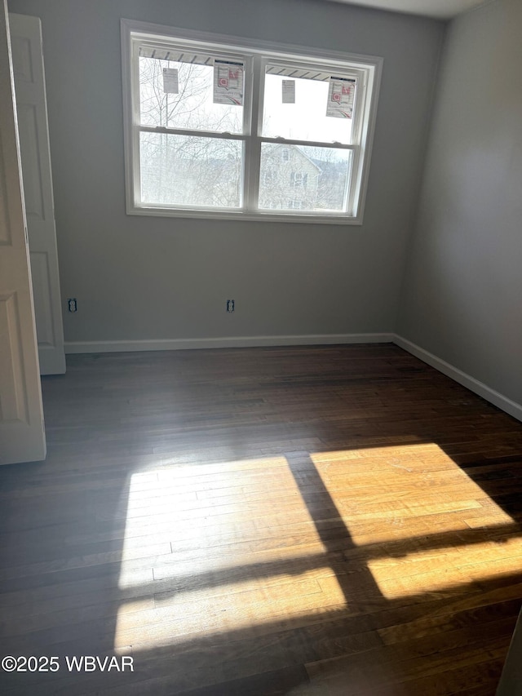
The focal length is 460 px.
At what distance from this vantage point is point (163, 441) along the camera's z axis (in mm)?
2602

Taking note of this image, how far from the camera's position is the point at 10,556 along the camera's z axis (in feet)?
5.73

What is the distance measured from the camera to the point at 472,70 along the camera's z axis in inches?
142

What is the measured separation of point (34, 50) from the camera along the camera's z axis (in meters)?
2.76

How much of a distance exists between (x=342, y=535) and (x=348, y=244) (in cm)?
296

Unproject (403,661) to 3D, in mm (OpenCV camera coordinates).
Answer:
(451, 993, 1442)

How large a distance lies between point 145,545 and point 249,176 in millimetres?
3078

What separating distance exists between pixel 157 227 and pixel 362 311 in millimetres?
2105

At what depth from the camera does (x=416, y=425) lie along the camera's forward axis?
9.81 ft

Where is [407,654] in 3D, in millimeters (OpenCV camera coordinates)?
(471, 986, 1464)

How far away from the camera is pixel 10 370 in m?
2.18

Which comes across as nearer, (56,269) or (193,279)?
(56,269)

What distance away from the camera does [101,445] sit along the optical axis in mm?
2533

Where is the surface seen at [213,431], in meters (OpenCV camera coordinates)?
(-0.29, 0.50, 2.75)

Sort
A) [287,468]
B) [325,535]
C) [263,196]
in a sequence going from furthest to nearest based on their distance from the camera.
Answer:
[263,196] > [287,468] > [325,535]

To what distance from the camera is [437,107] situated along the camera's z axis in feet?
13.1

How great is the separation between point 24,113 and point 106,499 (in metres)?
2.41

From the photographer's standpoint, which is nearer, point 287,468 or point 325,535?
point 325,535

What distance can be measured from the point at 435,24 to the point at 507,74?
40.8 inches

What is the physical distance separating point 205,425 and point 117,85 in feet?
8.61

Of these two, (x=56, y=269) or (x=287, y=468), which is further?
(x=56, y=269)

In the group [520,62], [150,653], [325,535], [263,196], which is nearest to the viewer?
[150,653]

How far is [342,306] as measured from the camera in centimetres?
445
